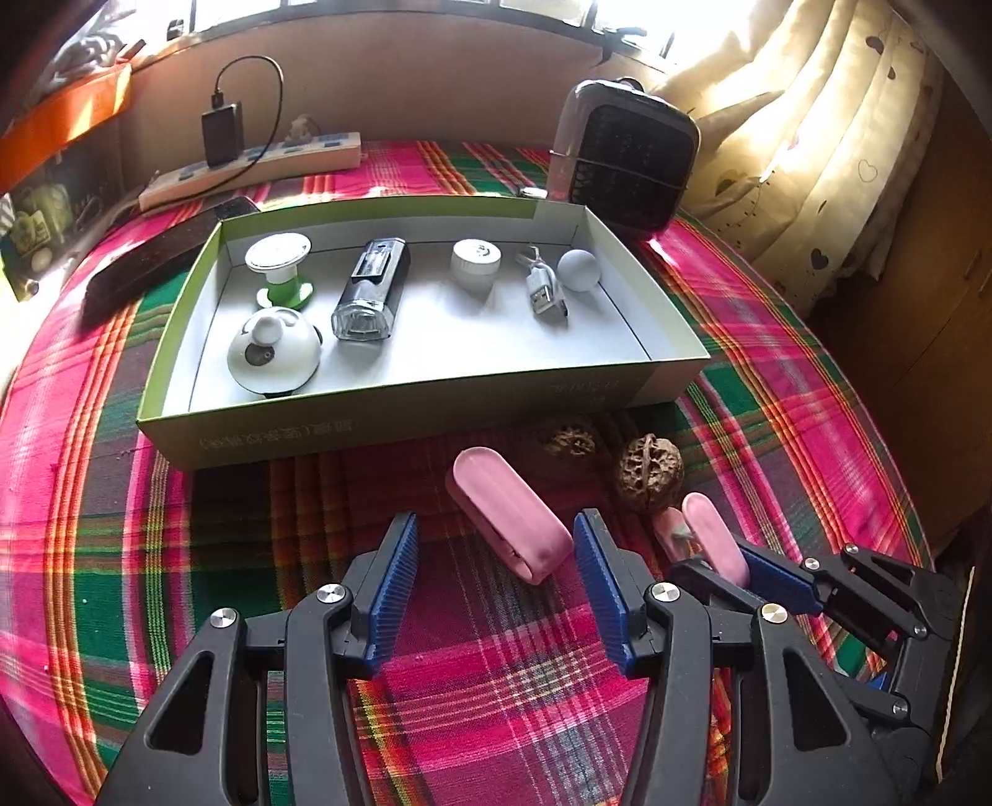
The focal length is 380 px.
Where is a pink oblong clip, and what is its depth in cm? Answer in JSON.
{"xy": [508, 513], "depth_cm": 11.3}
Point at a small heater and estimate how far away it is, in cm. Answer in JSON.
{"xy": [625, 149], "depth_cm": 22.4}
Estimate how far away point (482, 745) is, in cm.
8.8
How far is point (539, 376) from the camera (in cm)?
13.3
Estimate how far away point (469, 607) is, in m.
0.12
